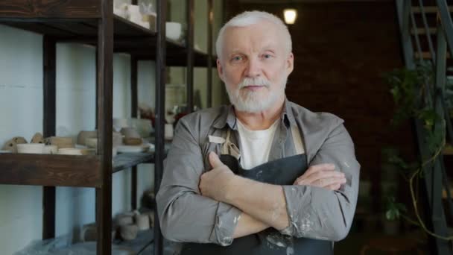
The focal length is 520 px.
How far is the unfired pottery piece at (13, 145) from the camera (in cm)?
201.4
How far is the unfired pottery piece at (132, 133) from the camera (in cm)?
278.9
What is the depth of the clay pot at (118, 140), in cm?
257.8
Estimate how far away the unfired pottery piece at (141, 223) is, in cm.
318.0
